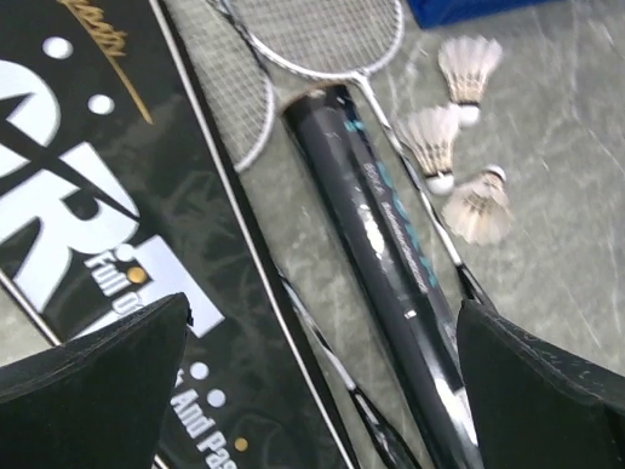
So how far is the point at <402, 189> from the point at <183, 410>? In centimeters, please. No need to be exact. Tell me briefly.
The 3D distance between the point at <402, 189> and the point at <183, 410> comes to 28 centimeters.
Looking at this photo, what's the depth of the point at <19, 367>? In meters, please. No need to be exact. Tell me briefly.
The depth of the point at <19, 367> is 0.09 meters.
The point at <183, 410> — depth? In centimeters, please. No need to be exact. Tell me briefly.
The depth of the point at <183, 410> is 35 centimeters.
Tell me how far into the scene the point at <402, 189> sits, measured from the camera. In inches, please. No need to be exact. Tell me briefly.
From the viewpoint of this photo, the point at <402, 189> is 18 inches away.
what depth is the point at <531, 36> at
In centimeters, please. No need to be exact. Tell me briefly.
The point at <531, 36> appears at a camera distance of 57 centimeters.
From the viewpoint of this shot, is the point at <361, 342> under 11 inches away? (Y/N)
N
